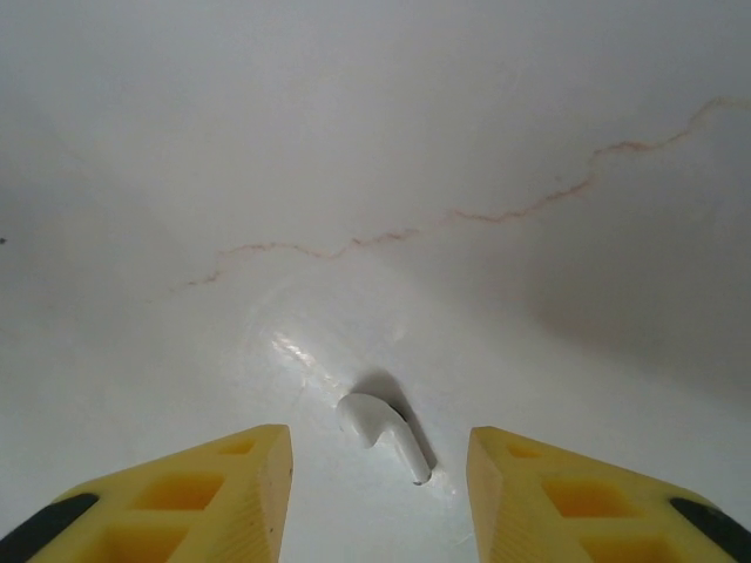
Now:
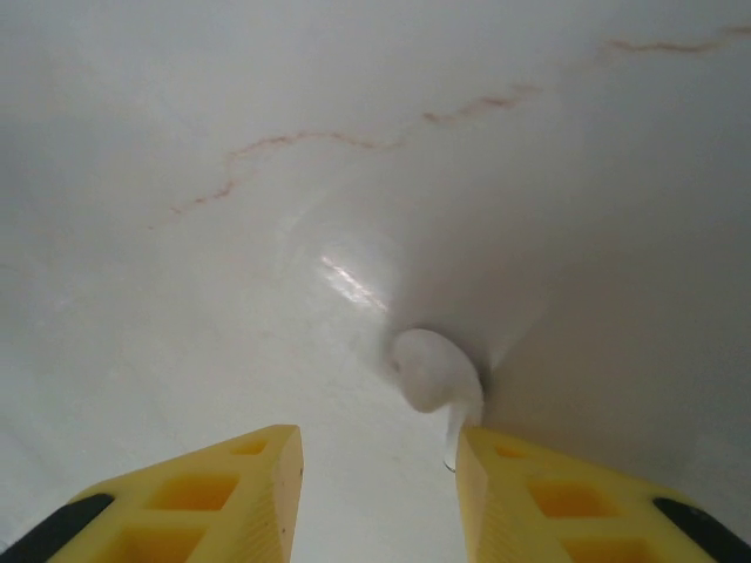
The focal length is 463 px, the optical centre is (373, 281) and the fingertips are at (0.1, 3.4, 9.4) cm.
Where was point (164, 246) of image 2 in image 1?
[158, 316]
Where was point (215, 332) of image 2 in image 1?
[191, 384]
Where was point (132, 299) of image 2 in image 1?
[121, 357]
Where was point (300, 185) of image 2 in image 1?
[270, 278]
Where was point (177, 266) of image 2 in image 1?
[167, 332]
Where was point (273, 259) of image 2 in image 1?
[245, 329]
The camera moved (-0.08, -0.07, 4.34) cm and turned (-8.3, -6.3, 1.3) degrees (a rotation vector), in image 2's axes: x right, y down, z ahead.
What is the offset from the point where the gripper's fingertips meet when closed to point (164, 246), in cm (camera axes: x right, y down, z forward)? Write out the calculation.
In image 1: (158, 316)
Lens distortion: small
Corrected for the turn = (158, 316) rotated by (8.3, 6.3, -1.3) degrees = (217, 253)
Parallax in x = 217 - 164 = 53 px
Pixels from centre = 217 - 373 = -156 px
Depth = (focal length * move right - pixels from centre * move ahead) / parallax = (463 * (-0.08) - (-156) * 4.34) / 53 = (-37.04 - (-677.04)) / 53 = 640 / 53 = 12.1 cm
Right of the camera = (x - centre x) * depth / focal length = (164 - 373) * 12.1 / 463 = -5.5 cm
Down from the camera = (y - centre y) * depth / focal length = (246 - 281) * 12.1 / 463 = -0.9 cm
From the fingertips = (right, down, depth) - fingertips = (-5.5, -0.9, 12.1) - (0.1, 3.4, 9.4) = (-5.6, -4.3, 2.7) cm
Is that point where the fingertips would close? no
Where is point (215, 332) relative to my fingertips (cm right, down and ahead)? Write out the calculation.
In image 1: (191, 384)
Lens distortion: small
Corrected for the turn = (191, 384) rotated by (8.3, 6.3, -1.3) degrees = (252, 316)
Parallax in x = 252 - 215 = 37 px
Pixels from centre = 252 - 373 = -121 px
Depth = (focal length * move right - pixels from centre * move ahead) / parallax = (463 * (-0.08) - (-121) * 4.34) / 37 = (-37.04 - (-525.14)) / 37 = 488.1 / 37 = 13.2 cm
Right of the camera = (x - centre x) * depth / focal length = (215 - 373) * 13.2 / 463 = -4.5 cm
Down from the camera = (y - centre y) * depth / focal length = (332 - 281) * 13.2 / 463 = 1.5 cm
From the fingertips = (right, down, depth) - fingertips = (-4.5, 1.5, 13.2) - (0.1, 3.4, 9.4) = (-4.6, -1.9, 3.8) cm
Is that point where the fingertips would close? no
